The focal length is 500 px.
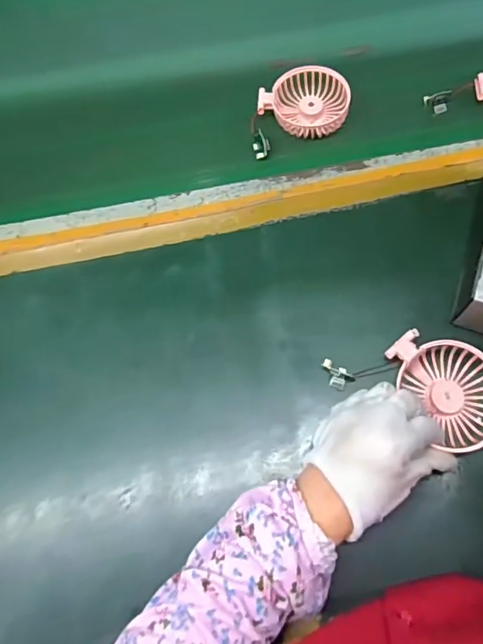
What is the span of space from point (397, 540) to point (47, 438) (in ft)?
1.031

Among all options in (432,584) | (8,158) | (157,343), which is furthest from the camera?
(8,158)

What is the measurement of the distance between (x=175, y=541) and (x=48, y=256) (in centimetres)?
30.4

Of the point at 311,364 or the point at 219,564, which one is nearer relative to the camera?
the point at 219,564

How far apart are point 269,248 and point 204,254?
68 millimetres

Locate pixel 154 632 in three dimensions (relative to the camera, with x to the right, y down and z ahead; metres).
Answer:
(-0.053, 0.200, 0.378)

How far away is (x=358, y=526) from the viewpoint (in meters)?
0.376

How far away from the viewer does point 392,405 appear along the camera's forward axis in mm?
387

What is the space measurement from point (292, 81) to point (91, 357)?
1.217ft

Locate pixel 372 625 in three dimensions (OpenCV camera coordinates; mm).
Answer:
(83, 180, 328)

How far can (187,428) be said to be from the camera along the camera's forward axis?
0.479 metres

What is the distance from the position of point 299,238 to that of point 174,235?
134 mm

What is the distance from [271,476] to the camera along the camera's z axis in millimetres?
450

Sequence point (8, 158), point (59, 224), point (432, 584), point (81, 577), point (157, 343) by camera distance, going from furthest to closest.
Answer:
point (8, 158) > point (59, 224) > point (157, 343) > point (81, 577) > point (432, 584)

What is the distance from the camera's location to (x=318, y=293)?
19.07 inches

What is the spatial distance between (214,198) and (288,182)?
0.272 ft

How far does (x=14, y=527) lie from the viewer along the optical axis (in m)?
0.476

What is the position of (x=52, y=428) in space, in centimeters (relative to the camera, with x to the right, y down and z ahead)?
(-16.7, 8.9, 49.8)

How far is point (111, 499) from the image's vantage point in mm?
473

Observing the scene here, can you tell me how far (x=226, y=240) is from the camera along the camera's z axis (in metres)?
0.518

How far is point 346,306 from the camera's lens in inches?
18.83

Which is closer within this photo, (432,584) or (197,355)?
(432,584)

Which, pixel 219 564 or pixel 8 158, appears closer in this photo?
pixel 219 564
